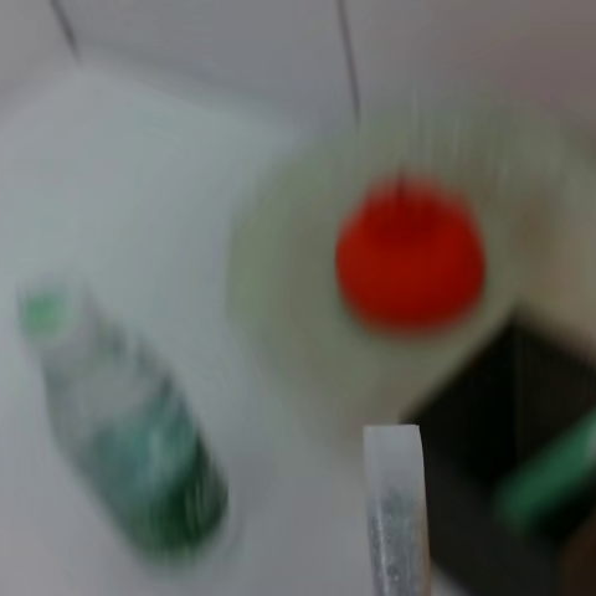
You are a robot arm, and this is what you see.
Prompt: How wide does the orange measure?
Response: 0.087 metres

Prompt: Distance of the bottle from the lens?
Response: 0.326 metres

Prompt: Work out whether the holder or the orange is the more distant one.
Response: the orange

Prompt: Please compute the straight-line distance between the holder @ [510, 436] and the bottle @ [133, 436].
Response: 0.175 metres

